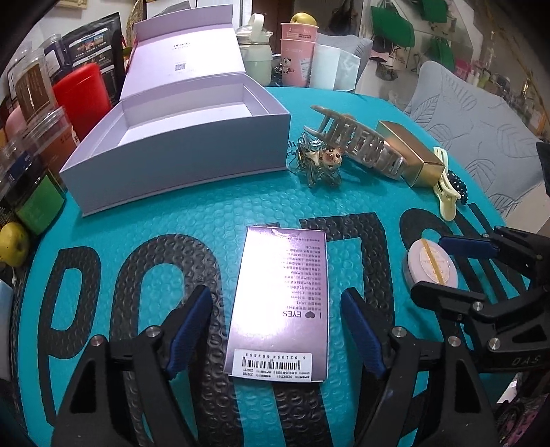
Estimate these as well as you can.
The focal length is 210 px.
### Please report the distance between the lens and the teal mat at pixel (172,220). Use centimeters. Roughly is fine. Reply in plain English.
The z-distance from the camera to the teal mat at pixel (172,220) is 15 centimeters.

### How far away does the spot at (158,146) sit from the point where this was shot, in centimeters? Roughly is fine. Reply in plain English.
Along the camera's viewing axis, the spot at (158,146) is 14 centimeters out.

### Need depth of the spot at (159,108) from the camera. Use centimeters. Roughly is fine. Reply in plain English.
The spot at (159,108) appears at a camera distance of 27 centimeters.

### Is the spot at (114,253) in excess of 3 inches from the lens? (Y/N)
Y

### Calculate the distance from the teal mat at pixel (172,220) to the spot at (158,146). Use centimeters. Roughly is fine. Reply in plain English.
The 3D distance between the teal mat at pixel (172,220) and the spot at (158,146) comes to 6 centimeters.

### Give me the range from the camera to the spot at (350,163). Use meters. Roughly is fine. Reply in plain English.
In camera coordinates, the spot at (350,163) has a depth of 0.21 meters.

